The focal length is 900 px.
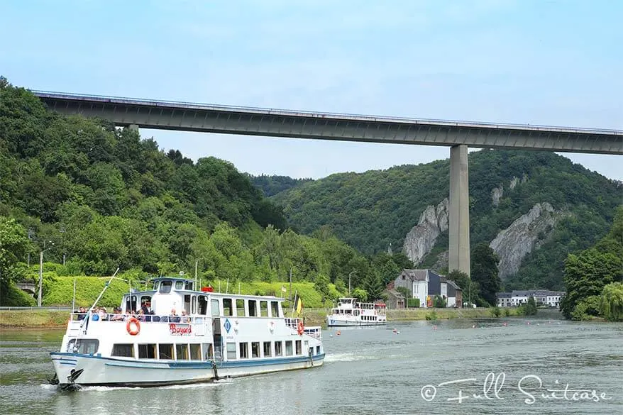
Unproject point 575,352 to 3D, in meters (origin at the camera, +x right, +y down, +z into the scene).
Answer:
(20.35, 11.15, 69.19)

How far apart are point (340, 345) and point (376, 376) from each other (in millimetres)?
25272

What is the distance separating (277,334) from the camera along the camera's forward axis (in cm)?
5356

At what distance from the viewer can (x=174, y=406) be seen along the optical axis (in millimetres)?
40750

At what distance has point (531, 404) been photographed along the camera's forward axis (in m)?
42.4

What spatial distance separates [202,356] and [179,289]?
12.7 feet

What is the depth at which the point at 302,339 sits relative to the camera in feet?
184

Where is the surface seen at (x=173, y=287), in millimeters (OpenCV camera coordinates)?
(-7402, 4300, 48188)

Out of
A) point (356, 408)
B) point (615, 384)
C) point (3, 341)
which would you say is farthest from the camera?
point (3, 341)

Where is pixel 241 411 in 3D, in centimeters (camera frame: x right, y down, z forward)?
(-311, 910, 4000)

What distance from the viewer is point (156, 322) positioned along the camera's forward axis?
149 feet

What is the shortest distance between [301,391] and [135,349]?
8755 mm

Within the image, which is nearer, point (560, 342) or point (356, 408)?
point (356, 408)

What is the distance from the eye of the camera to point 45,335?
75312 millimetres

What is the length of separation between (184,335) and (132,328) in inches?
120

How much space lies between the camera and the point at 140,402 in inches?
1629

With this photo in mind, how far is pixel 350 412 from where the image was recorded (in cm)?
3975

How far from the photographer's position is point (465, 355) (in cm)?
6700

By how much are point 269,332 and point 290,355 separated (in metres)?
3.09

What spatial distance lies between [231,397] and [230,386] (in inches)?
129

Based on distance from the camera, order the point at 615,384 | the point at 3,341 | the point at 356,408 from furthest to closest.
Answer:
the point at 3,341
the point at 615,384
the point at 356,408

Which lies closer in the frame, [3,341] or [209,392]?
[209,392]

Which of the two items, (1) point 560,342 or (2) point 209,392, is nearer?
(2) point 209,392
